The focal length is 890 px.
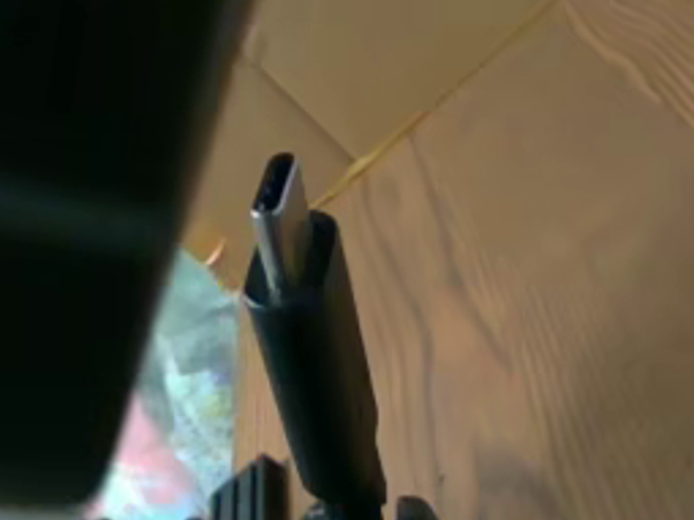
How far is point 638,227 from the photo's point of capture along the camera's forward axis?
561 millimetres

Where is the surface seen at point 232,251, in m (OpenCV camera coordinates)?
(-0.129, -0.010, 1.001)

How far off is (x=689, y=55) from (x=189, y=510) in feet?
2.808

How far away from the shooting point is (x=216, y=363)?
1.076 metres

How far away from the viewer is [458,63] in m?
0.911

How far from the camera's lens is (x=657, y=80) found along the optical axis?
0.655 m

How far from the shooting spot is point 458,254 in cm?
69.9

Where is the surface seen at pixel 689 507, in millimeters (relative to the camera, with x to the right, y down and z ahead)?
(157, 113, 405)

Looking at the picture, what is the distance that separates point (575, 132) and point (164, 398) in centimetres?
63.4

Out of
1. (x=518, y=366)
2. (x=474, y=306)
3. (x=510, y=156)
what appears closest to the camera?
(x=518, y=366)

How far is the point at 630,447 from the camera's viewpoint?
0.454 m

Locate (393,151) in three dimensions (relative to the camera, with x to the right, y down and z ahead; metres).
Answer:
(0.049, -0.116, 0.937)

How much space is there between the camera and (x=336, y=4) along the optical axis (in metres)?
0.873

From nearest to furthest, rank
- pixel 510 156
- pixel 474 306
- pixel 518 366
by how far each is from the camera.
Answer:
pixel 518 366, pixel 474 306, pixel 510 156

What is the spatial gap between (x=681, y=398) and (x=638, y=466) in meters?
0.042

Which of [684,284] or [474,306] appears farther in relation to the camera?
[474,306]

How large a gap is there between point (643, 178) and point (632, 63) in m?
0.149

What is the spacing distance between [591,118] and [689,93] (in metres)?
0.089

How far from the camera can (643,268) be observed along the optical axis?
53.2cm

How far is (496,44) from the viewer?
90.5 cm

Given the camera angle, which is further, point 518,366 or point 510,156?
point 510,156

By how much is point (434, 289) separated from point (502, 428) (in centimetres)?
18.1
